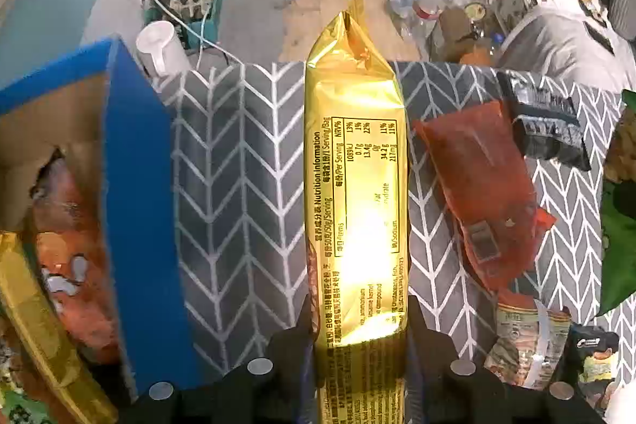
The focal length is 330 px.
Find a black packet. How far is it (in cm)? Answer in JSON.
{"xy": [544, 119], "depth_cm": 25.9}
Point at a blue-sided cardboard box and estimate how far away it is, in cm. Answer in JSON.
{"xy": [145, 190], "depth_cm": 16.5}
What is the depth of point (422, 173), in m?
0.26
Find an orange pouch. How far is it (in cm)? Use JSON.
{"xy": [480, 190], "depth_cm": 24.1}
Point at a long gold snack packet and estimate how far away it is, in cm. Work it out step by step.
Location: (355, 190)
Endpoints: (308, 274), (408, 273)
Size in pixels = √((408 - 308)² + (274 - 273)²) = 100 px
True size ≈ 2.8 cm
Depth = focal length · true size / size in pixels = 330 · 2.8 / 100 = 9.2 cm
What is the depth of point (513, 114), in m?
0.26
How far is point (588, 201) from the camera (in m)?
0.29
